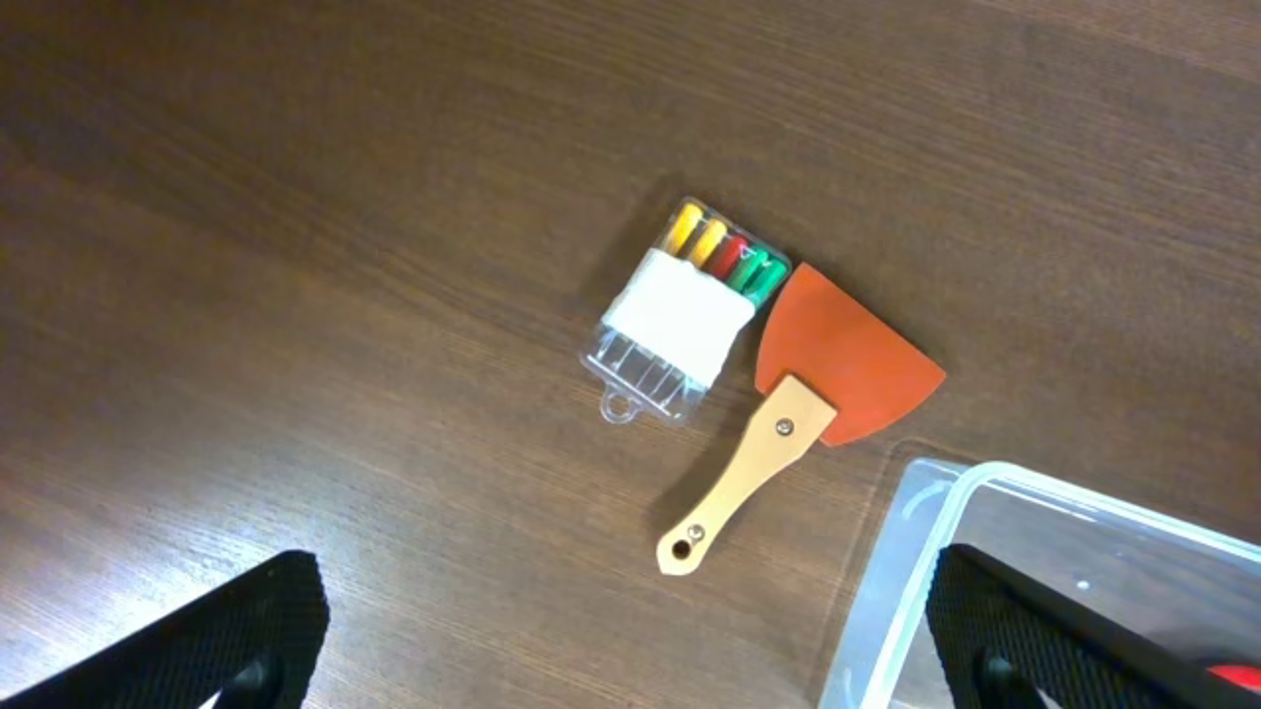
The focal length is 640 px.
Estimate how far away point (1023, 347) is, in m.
0.351
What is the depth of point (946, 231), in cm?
35.7
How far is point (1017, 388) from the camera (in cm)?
35.1
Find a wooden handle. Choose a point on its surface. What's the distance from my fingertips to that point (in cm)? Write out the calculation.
Where the fingertips would meet: pixel (626, 582), depth ≈ 9.5 cm
Wooden handle: pixel (795, 414), depth ≈ 34.8 cm
Forward = object depth - fingertip depth = 34.8 - 9.5 = 25.3 cm
Right of the fingertips ≈ 8.9 cm
Down from the fingertips ≈ -0.2 cm
Distance = sqrt(forward^2 + right^2 + down^2) = sqrt(25.3^2 + 8.9^2 + (-0.2)^2) = 26.8 cm
